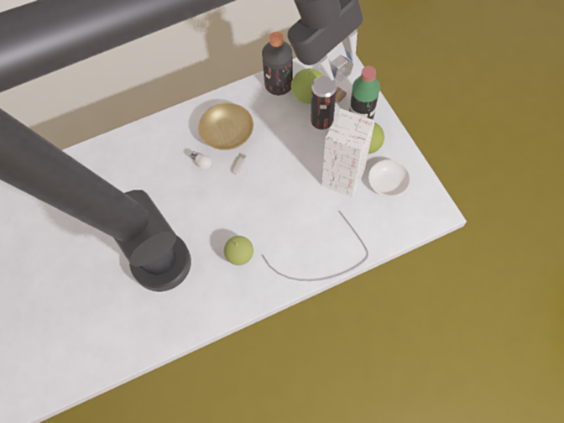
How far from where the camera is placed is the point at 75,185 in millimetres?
770

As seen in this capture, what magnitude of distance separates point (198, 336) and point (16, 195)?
52.6 centimetres

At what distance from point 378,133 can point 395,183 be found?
115 millimetres

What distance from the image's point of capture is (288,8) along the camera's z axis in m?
1.61

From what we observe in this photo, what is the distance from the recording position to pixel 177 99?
1732 mm

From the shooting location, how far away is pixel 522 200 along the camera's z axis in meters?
2.02

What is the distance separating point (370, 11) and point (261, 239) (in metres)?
1.53

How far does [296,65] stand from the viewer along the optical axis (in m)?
1.40

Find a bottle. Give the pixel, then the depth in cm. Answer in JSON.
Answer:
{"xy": [277, 65], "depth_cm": 126.5}

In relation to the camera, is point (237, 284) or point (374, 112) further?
point (374, 112)

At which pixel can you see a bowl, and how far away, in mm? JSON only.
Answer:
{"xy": [389, 178], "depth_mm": 1262}

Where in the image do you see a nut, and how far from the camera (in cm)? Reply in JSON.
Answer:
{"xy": [341, 68], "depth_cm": 101.5}

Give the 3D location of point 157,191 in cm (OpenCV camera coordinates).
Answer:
(-27.3, -4.3, 126.9)

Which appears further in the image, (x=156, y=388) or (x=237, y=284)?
(x=156, y=388)

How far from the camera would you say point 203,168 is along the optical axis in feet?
4.18

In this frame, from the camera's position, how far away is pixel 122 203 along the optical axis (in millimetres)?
893

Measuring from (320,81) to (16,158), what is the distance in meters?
0.71

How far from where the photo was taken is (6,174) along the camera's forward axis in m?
0.67

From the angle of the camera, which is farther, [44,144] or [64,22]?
[44,144]

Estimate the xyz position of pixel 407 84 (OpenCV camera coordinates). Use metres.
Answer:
(0.482, -0.489, 2.235)

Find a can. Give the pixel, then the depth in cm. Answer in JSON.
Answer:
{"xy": [323, 102], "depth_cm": 122.3}
